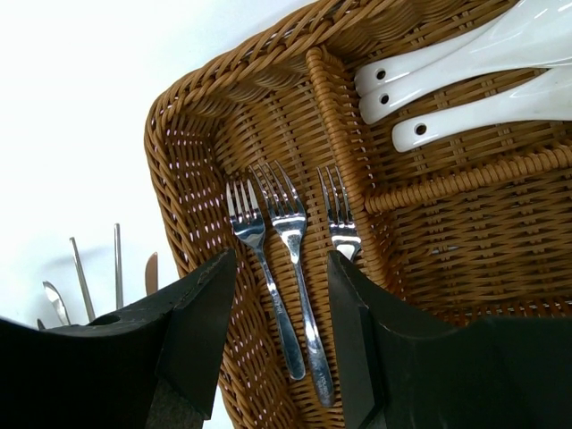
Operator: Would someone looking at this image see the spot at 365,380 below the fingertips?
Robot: yes
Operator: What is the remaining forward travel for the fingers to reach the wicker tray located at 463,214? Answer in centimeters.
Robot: 5.3 centimeters
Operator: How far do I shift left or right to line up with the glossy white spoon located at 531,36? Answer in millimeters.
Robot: 119 millimeters right
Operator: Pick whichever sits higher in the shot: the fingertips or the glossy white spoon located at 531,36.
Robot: the glossy white spoon located at 531,36
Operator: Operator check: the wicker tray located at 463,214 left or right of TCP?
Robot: right
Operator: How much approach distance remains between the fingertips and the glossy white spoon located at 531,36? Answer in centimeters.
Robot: 9.1 centimeters
